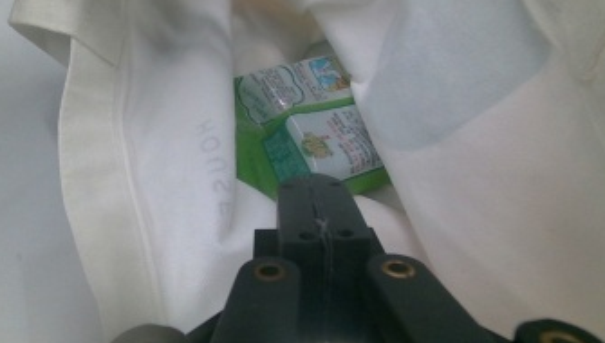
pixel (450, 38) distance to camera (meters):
0.175
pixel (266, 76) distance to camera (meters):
0.248
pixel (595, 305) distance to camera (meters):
0.132
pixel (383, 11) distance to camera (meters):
0.233
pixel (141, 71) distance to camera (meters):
0.205
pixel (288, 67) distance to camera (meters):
0.255
